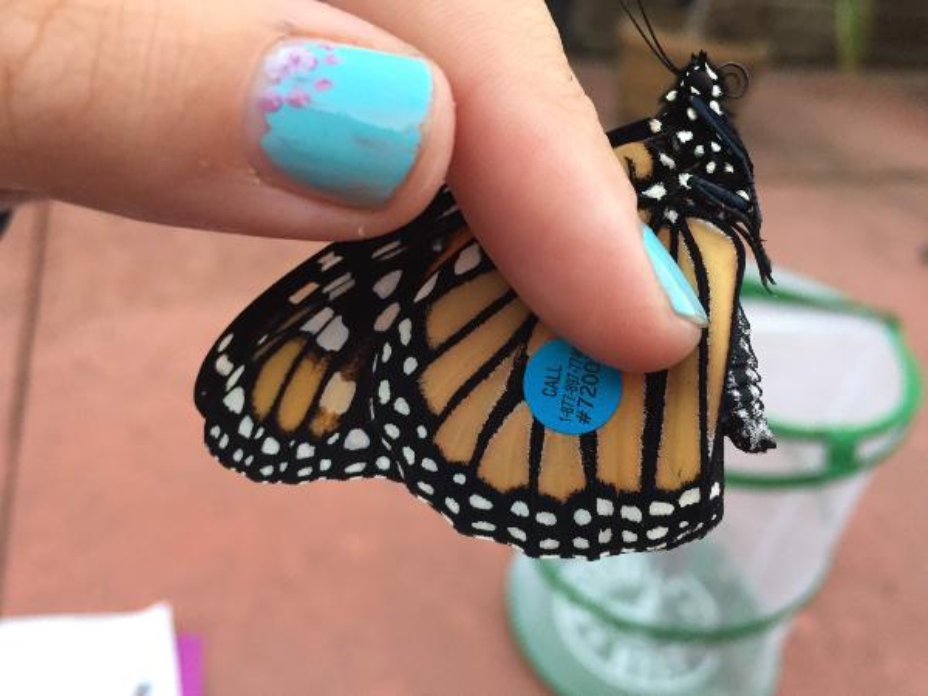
How far is it from the blue circular tag sticker at <569, 388> over to the monarch butterfly at <469, 358>?
around 0.4 inches
real length of the monarch butterfly at <469, 358>?
around 2.1 inches
